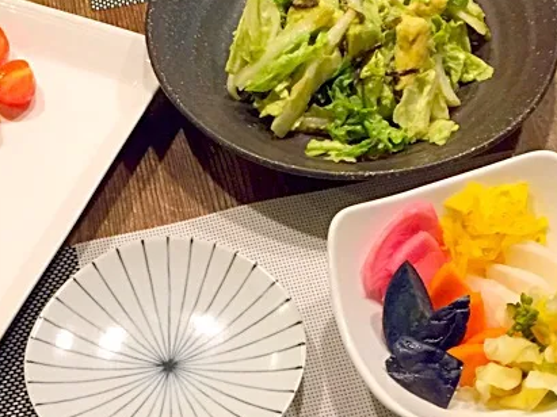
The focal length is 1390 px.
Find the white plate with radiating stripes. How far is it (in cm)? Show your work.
Position in the image: (166, 359)
Edge pixels: (27, 389), (301, 326)
Apparent span = √((301 - 27)² + (389 - 326)²) = 281 px
Actual span ≈ 11.5 cm
Distance = focal length × actual span / apparent span = 1390 × 11.5 / 281 = 56.9 cm
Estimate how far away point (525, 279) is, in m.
0.549
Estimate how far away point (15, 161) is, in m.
0.649
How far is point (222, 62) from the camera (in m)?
0.644
